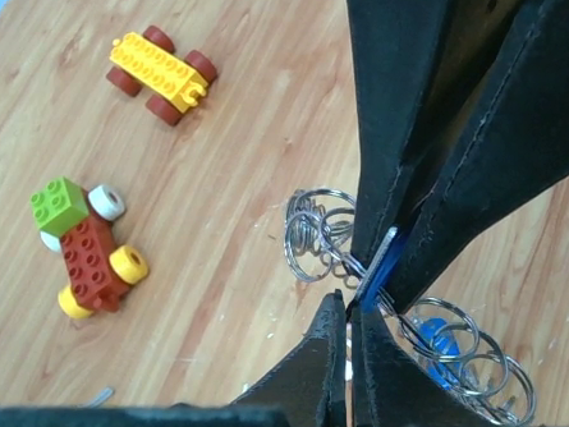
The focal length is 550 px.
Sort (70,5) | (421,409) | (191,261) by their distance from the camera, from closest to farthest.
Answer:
1. (421,409)
2. (191,261)
3. (70,5)

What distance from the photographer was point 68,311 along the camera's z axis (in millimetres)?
413

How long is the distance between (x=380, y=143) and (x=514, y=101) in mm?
26

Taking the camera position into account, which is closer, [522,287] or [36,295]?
[522,287]

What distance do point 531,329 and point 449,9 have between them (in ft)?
0.892

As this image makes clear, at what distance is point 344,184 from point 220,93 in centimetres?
15.0

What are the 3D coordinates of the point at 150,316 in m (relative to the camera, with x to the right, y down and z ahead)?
(-0.095, 0.074, 0.409)

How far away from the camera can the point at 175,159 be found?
463 mm

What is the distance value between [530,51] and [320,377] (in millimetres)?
57

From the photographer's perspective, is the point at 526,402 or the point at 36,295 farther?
the point at 36,295

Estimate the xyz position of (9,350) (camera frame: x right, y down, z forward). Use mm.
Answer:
(-212, 108, 453)

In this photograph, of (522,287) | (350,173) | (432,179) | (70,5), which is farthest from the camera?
(70,5)

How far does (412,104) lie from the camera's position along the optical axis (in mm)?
78

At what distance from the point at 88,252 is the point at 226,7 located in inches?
9.84

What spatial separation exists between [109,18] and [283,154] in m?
0.279

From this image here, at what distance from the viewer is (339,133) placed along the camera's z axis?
0.403 m

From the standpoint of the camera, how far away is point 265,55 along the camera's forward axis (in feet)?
1.537

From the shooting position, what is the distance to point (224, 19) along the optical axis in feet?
1.668

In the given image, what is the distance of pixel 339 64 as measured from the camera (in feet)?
1.412

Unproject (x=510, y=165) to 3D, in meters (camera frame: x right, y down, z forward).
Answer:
(0.031, -0.007, 0.074)

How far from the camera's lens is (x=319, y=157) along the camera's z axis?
40.2 centimetres

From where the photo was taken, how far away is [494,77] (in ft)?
0.219

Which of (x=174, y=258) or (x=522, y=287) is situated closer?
(x=522, y=287)
